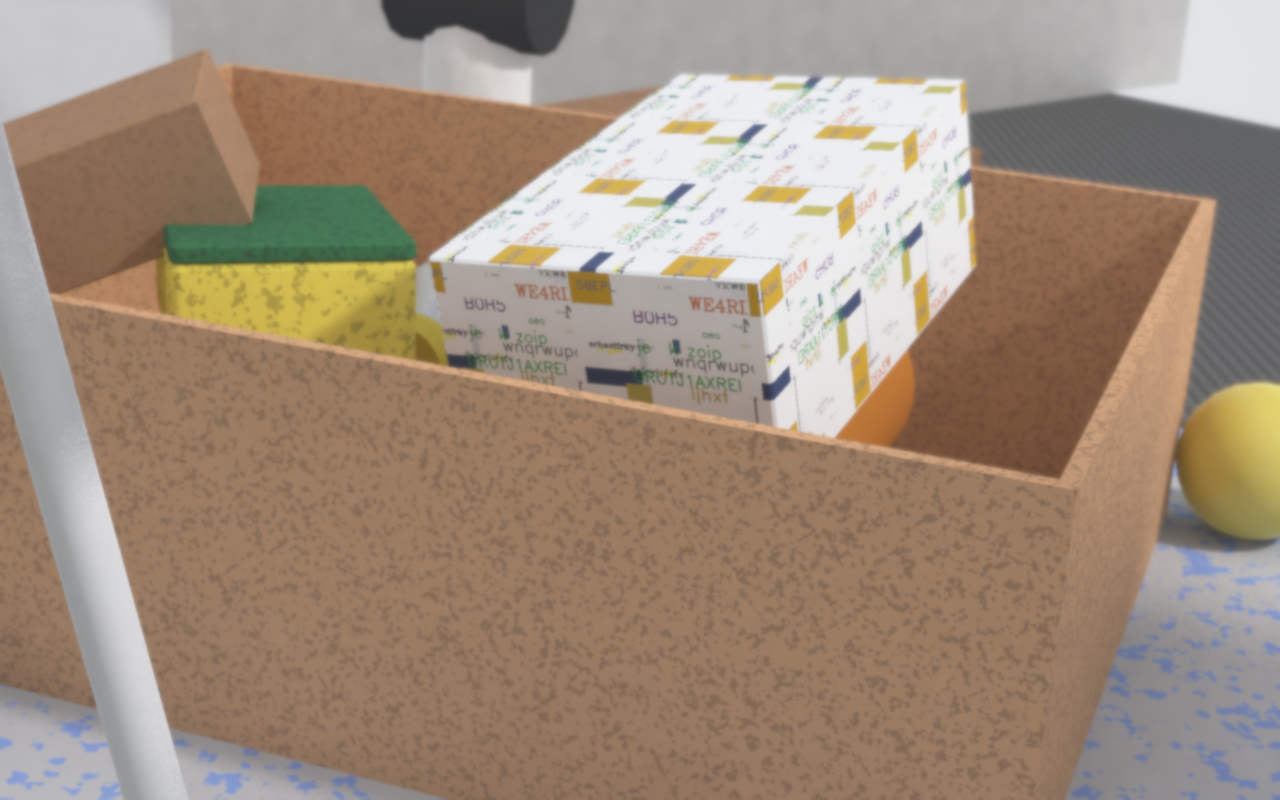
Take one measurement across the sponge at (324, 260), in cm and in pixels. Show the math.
Physical size ≈ 7.7 cm
Edges: (163, 231), (415, 277)
Size in the image = √((415 - 163)² + (277 - 231)²) = 256 px
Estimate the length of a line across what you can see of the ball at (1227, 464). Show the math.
Physical size ≈ 5.2 cm
Edges: (1227, 388), (1227, 533)
Size in the image = 533 - 388 = 145 px
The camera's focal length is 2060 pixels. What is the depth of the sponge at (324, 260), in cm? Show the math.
Depth = focal length · physical size / size in the image = 2060 · 7.7 / 256 = 62.0 cm
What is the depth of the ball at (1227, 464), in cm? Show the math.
Depth = focal length · physical size / size in the image = 2060 · 5.2 / 145 = 73.9 cm
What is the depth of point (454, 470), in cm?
51.7
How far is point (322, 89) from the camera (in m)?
0.834
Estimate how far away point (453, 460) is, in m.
0.516
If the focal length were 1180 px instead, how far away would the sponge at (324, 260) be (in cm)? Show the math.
Depth = focal length · physical size / size in the image = 1180 · 7.7 / 256 = 35.5 cm
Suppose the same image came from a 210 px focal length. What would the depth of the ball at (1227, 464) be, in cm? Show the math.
Depth = focal length · physical size / size in the image = 210 · 5.2 / 145 = 7.5 cm
